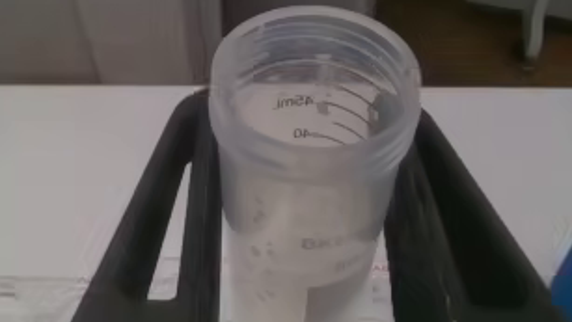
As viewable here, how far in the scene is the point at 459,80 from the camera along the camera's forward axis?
1.392 meters

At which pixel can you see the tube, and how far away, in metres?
(313,95), 0.122 metres

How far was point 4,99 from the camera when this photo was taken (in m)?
0.368

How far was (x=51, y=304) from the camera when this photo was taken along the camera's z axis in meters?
0.261

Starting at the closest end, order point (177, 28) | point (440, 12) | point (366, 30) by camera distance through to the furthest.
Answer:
point (366, 30) < point (177, 28) < point (440, 12)

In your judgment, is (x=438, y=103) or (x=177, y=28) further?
(x=177, y=28)

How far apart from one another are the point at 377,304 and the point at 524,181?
12.3 cm

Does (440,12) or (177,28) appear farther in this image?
(440,12)

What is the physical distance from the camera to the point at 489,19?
4.950 feet

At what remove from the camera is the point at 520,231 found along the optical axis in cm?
33.5

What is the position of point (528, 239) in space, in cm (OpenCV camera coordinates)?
(12.9, 4.2, 33.3)

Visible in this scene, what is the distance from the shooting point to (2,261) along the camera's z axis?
0.305 meters

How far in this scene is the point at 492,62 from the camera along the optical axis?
1429 millimetres

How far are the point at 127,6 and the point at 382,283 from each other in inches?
30.99

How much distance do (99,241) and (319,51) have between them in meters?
0.235

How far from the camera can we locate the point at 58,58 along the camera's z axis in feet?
3.998

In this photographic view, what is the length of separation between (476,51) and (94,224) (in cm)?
128.6

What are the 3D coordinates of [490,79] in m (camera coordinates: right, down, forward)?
(0.465, -0.188, 1.399)
